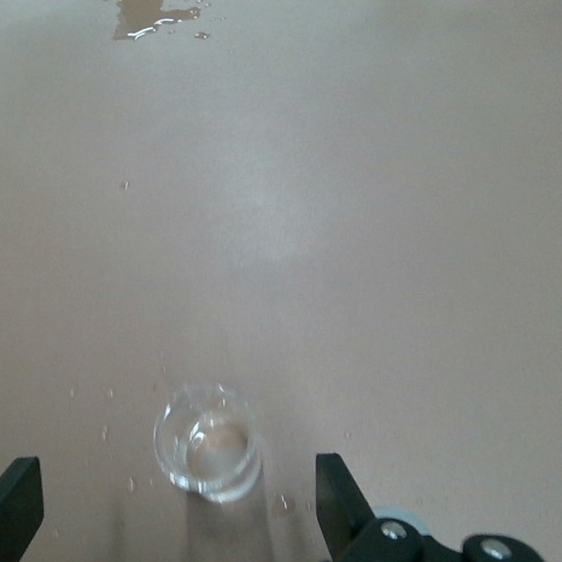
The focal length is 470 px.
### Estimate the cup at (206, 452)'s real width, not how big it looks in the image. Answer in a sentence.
The cup at (206, 452) measures 2.4 inches across.

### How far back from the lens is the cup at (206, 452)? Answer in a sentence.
From the lens, the cup at (206, 452) is about 10.8 inches away.

